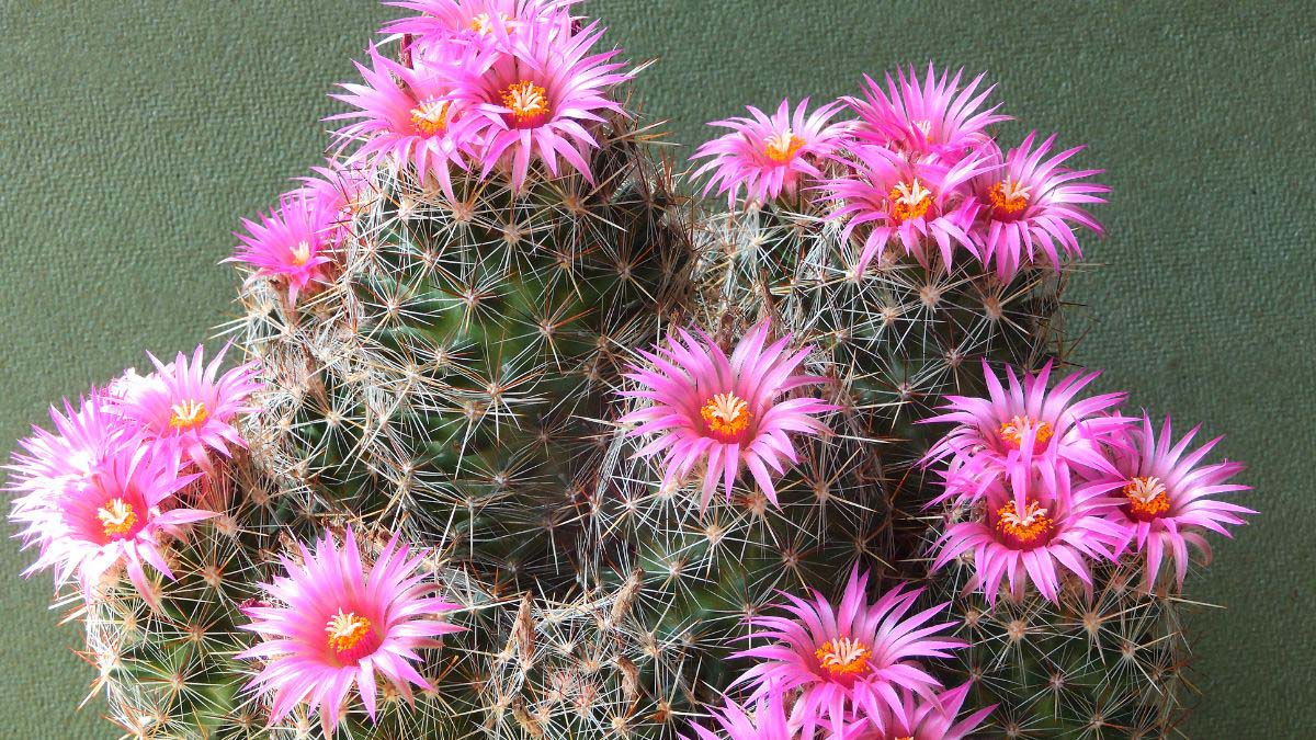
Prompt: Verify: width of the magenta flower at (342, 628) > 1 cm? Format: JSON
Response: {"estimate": true}

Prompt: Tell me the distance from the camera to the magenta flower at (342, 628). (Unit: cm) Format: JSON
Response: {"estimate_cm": 27.9}

